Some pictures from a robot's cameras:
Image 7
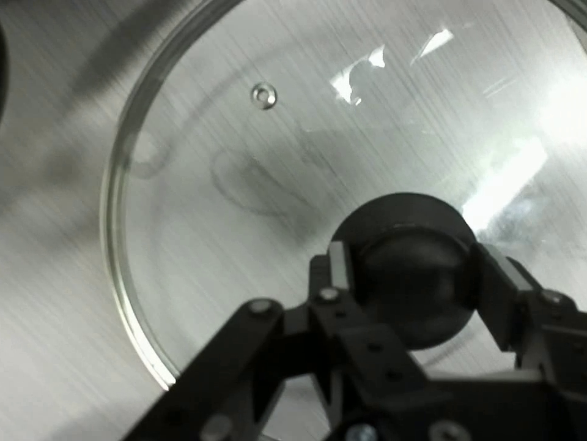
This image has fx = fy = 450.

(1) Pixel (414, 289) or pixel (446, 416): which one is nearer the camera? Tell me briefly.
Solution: Pixel (446, 416), by the look of it.
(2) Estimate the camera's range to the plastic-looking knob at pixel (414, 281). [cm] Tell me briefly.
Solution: Looks like 14.9 cm.
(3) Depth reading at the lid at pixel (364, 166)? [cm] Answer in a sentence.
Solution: I'd say 24.7 cm.
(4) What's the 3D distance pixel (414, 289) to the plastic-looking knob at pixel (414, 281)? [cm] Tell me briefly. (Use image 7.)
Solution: About 0.3 cm, straight-line.
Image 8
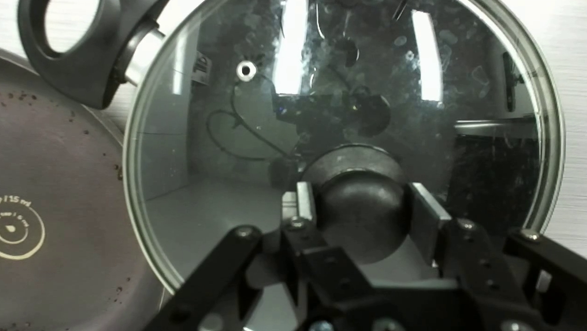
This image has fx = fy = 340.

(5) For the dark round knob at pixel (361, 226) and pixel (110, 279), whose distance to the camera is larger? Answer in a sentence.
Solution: That's pixel (110, 279).
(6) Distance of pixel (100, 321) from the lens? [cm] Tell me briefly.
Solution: Estimated at 34.0 cm.
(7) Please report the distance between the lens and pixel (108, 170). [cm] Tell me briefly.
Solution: Estimated at 31.0 cm.
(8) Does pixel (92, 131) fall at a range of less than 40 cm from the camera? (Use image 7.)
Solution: Yes
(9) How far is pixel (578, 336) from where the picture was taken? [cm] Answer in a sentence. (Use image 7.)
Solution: That's 9.7 cm.
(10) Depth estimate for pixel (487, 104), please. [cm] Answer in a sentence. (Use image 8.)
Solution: Pixel (487, 104) sits about 19.7 cm away.
